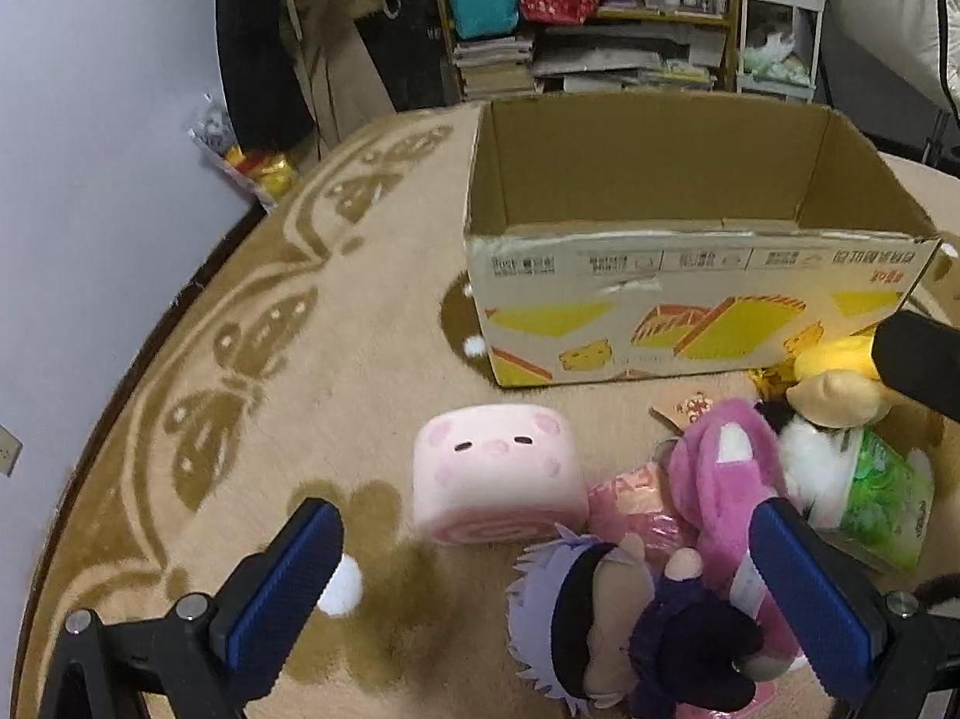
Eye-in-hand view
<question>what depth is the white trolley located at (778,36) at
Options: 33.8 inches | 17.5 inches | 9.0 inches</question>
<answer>33.8 inches</answer>
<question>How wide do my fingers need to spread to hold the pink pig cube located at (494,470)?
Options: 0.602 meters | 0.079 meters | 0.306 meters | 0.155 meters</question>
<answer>0.079 meters</answer>
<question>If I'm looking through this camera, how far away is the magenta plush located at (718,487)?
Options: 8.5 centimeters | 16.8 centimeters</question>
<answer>16.8 centimeters</answer>
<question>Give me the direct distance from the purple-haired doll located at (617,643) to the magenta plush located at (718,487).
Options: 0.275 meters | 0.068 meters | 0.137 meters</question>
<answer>0.068 meters</answer>
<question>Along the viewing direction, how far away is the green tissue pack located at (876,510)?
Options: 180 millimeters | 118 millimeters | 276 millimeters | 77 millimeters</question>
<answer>180 millimeters</answer>
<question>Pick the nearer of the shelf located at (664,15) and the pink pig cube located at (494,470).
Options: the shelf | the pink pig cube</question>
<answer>the pink pig cube</answer>
